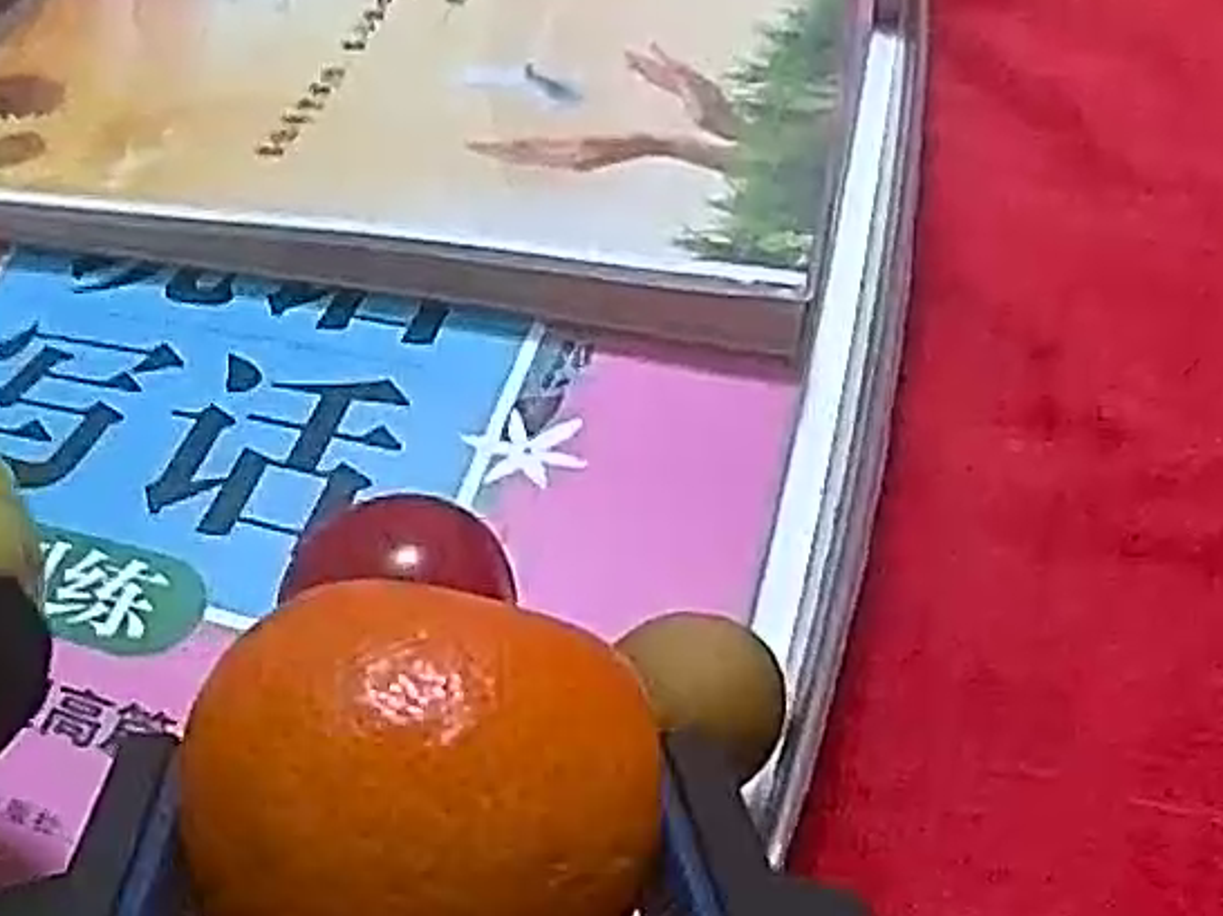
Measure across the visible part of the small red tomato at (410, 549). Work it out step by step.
Actual size ~ 2.8 cm
Opposite edges: (297, 548), (505, 550)
Size in the image = sqrt((505 - 297)**2 + (550 - 548)**2) = 208 px
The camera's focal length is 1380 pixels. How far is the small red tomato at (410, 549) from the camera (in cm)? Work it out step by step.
Depth = focal length * actual size / size in the image = 1380 * 2.8 / 208 = 18.6 cm
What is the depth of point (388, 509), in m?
0.183
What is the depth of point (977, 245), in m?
0.245
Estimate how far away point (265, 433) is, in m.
0.231
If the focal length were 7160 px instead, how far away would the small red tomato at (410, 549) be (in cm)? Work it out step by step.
Depth = focal length * actual size / size in the image = 7160 * 2.8 / 208 = 96.4 cm
